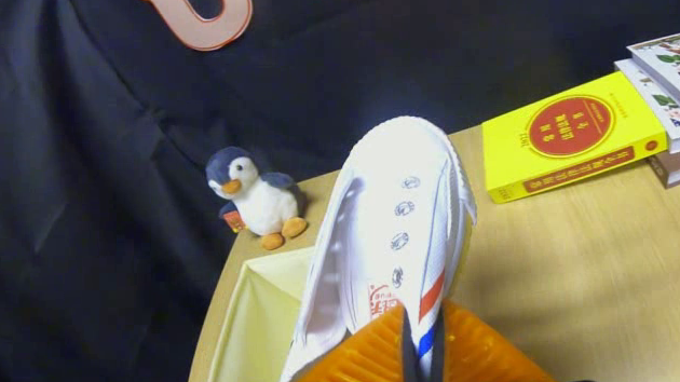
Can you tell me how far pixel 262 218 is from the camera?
27.14 inches

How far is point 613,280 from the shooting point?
0.975ft

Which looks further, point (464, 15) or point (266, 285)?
point (464, 15)

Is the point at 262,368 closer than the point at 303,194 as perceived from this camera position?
Yes

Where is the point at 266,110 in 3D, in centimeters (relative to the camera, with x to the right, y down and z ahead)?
(-19.4, -22.6, 86.6)

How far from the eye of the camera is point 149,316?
92.4cm

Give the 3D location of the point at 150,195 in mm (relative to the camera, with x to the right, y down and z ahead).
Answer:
(-613, 33, 1021)

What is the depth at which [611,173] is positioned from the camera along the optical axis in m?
0.387

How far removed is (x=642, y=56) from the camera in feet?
1.216

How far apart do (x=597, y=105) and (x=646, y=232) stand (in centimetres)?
23.3

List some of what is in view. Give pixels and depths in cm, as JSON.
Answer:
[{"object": "wooden table", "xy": [604, 273], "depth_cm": 30.9}, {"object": "open storage box", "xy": [247, 317], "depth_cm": 39.7}, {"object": "toy penguin", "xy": [256, 196], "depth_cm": 67.3}]

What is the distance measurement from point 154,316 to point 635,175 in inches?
49.27

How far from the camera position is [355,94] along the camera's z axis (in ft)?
2.438

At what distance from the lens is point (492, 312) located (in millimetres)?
365

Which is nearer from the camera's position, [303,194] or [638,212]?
[638,212]

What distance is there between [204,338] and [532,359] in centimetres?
62.0

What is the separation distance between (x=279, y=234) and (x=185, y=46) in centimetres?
58.7

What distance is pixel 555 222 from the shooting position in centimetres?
39.7
